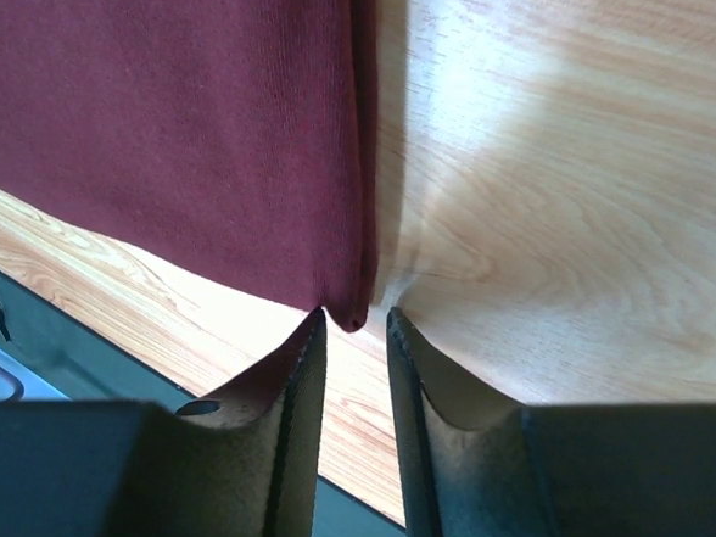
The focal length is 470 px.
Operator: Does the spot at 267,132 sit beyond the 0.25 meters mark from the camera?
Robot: No
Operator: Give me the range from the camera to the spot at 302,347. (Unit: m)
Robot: Approx. 0.110 meters
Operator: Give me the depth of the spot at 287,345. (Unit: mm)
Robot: Approx. 113 millimeters
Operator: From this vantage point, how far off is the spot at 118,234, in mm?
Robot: Approx. 199 millimeters
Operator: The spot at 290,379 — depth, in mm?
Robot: Approx. 91 millimeters
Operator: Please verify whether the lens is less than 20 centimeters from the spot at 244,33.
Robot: Yes
